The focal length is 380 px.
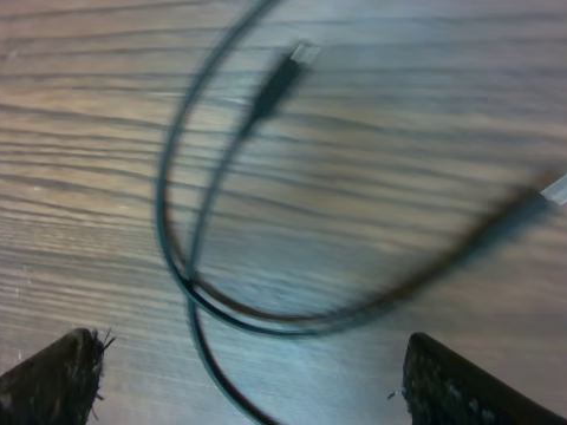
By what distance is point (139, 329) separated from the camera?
0.580 feet

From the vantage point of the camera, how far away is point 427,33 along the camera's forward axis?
135 mm

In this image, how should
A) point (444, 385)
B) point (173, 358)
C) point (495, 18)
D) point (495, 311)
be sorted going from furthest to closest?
1. point (173, 358)
2. point (495, 311)
3. point (495, 18)
4. point (444, 385)

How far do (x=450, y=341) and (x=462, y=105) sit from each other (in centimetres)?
9.5

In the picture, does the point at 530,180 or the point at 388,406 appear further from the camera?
the point at 388,406

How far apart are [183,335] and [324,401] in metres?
0.072

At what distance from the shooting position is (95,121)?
6.02 inches

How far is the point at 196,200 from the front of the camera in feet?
0.518

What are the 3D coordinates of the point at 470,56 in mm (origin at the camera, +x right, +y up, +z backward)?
(64, 54, -136)

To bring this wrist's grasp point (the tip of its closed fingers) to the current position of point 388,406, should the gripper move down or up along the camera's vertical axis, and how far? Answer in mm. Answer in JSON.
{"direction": "down", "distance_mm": 53}

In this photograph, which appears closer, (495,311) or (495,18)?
(495,18)

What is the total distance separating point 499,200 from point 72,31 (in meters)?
0.176

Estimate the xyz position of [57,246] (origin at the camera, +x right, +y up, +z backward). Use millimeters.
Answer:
(-104, -16, -169)

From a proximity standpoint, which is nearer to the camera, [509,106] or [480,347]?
[509,106]

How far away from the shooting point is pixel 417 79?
13.9cm

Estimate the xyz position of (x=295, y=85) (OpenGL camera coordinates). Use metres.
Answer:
(0.004, 0.047, -0.143)

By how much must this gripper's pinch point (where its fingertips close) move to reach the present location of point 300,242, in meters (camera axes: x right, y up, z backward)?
(0.013, 0.022, -0.064)

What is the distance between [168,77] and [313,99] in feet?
0.187

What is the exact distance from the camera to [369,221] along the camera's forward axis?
0.154 metres

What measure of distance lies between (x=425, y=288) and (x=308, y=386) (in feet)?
0.227

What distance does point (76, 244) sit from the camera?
16.8 centimetres

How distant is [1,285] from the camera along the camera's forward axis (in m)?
0.178

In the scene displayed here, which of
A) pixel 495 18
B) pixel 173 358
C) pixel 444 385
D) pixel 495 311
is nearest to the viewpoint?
pixel 444 385

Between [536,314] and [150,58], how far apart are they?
0.598ft

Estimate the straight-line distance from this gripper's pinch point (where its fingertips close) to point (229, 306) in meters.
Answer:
0.077

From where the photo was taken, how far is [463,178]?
0.147 metres

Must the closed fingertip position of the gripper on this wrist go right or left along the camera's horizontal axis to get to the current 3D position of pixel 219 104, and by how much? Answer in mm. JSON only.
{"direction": "left", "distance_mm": 18}
